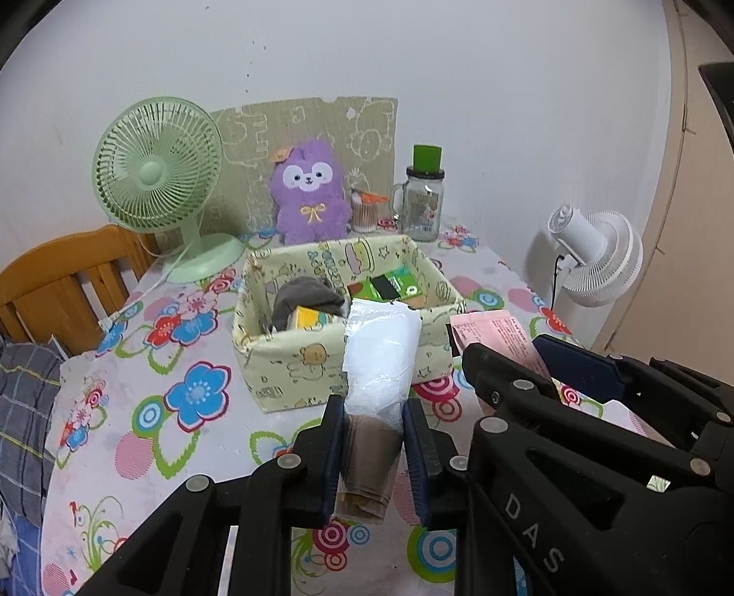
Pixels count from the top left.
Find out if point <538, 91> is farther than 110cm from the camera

No

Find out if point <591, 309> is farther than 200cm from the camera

No

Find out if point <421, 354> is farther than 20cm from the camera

Yes

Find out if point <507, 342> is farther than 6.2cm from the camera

Yes

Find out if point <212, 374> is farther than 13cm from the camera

Yes

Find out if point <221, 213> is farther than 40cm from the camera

Yes

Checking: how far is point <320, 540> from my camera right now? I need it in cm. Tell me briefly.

The distance between the lens and point <320, 540> is 17.1cm.

